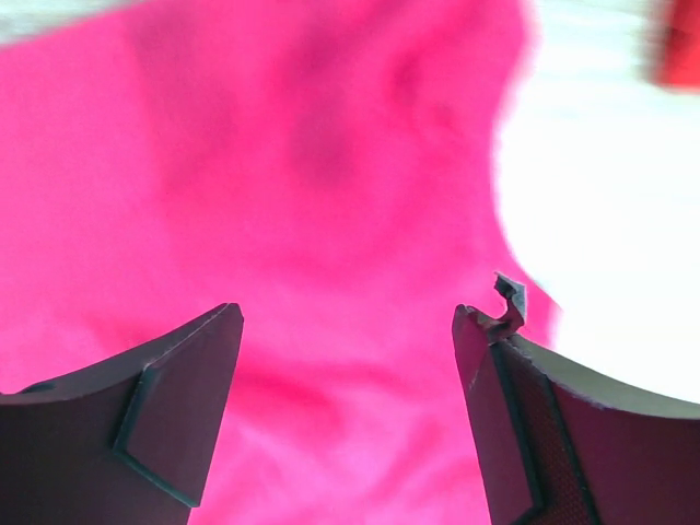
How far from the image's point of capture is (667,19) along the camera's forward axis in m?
0.185

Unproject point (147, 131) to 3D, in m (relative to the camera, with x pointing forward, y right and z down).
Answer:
(0.172, -0.083, -0.053)

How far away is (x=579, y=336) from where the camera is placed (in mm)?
250

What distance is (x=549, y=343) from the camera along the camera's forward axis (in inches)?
9.77

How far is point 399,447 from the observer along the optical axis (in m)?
0.263

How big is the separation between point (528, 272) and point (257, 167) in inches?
5.85

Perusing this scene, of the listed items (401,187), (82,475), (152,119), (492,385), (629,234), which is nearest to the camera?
(82,475)

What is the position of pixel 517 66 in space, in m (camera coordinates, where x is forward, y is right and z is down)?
(0.184, 0.072, -0.085)

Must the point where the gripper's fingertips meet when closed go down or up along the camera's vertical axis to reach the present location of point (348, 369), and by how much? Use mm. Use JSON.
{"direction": "down", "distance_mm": 40}

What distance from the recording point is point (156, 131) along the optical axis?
0.565ft

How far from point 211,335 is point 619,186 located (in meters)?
0.207

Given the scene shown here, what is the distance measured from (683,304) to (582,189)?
110 mm

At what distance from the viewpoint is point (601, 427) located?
63 mm

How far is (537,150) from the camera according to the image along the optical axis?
20.0 centimetres

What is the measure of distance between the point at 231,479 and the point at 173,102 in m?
0.210

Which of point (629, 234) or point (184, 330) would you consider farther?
point (629, 234)

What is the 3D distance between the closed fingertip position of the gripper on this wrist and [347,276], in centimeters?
6.3

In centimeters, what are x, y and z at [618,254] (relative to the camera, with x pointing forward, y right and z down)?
(23.1, 14.5, -0.4)

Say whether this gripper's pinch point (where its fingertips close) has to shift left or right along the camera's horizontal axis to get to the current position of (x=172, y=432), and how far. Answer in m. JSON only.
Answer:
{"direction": "left", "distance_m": 0.038}

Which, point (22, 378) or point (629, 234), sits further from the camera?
point (629, 234)

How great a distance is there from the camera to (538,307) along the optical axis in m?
0.237

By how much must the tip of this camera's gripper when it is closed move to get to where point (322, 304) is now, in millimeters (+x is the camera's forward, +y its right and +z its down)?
(66, -12, 3)

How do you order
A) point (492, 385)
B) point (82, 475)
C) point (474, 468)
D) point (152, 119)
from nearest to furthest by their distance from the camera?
1. point (82, 475)
2. point (492, 385)
3. point (152, 119)
4. point (474, 468)

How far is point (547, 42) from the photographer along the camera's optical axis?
18.2 cm

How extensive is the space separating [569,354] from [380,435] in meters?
0.123

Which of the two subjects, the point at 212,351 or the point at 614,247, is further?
the point at 614,247
